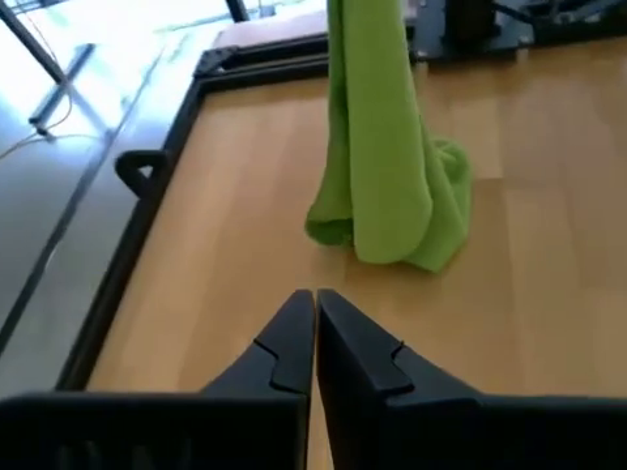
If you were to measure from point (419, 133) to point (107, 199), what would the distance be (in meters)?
1.931

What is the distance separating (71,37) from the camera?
121.71 inches

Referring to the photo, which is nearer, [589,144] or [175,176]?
[589,144]

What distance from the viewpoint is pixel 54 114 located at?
98.68 inches

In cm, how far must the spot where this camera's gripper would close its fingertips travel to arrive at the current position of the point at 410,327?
26.7

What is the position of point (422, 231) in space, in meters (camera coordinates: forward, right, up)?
(0.337, 0.084, 0.002)

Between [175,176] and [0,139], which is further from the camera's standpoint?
[0,139]

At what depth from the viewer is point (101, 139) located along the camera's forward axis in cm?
222.5

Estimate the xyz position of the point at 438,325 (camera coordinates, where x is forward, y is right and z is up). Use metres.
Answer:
(0.354, 0.101, -0.074)

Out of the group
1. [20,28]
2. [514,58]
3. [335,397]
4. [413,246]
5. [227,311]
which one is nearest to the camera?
[335,397]

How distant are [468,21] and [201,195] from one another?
0.365 m

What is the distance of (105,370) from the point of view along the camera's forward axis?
40.0 cm

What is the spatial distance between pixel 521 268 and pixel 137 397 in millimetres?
379

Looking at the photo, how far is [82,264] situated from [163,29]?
1855 mm

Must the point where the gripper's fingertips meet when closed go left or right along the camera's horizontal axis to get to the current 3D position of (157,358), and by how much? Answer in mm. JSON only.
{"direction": "left", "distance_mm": 152}

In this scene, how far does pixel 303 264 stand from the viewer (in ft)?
1.367

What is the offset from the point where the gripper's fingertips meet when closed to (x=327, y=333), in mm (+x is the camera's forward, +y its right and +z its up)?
(-21, 2, 0)

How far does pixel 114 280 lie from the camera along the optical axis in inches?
17.44

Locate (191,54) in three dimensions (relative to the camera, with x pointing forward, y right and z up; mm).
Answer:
(2505, -741, 1094)

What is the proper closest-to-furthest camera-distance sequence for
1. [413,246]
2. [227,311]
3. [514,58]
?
[413,246]
[227,311]
[514,58]

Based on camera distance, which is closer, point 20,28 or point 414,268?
point 414,268

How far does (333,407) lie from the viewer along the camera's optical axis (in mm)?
87

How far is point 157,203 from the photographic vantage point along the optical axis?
1.678 ft

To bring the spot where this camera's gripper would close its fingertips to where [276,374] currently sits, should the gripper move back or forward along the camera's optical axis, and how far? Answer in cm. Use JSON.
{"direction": "back", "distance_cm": 4.6}

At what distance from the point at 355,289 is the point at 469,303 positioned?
9.5cm

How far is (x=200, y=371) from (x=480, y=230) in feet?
0.931

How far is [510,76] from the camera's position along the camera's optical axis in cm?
48.9
